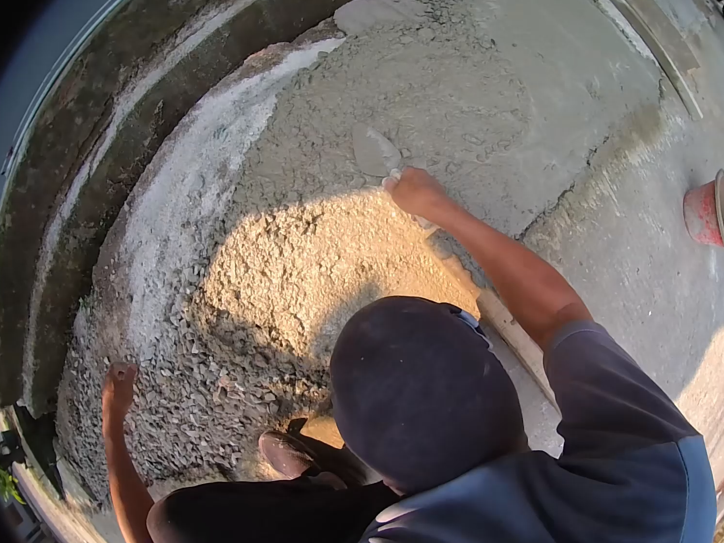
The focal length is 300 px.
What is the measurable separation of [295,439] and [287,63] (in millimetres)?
918

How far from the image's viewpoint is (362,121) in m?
0.570

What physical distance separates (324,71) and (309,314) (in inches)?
22.08

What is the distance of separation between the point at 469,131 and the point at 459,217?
11.46 inches

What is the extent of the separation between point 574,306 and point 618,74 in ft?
2.993

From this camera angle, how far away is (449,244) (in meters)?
0.512

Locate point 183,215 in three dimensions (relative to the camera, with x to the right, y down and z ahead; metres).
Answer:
(-0.460, -0.147, 0.653)

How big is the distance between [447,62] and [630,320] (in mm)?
815

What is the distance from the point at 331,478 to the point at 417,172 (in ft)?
1.950

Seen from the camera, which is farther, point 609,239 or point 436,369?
point 609,239

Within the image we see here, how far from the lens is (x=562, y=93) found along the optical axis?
0.541m

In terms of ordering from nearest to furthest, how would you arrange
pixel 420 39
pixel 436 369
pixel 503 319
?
pixel 436 369, pixel 503 319, pixel 420 39

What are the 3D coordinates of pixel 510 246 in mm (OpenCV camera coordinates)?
(199, -37, 367)

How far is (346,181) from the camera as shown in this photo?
575 mm

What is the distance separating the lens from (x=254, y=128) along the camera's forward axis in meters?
0.641

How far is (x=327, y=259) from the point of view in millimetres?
589

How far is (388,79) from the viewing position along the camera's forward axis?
57.2 cm

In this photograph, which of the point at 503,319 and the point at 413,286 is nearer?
the point at 503,319

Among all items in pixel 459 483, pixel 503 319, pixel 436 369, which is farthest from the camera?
pixel 503 319

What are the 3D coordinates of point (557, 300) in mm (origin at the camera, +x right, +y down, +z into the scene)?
(238, 34, 307)

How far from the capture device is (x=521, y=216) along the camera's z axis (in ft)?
1.855

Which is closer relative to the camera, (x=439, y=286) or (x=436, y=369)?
(x=436, y=369)

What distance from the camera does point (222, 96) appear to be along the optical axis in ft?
2.102
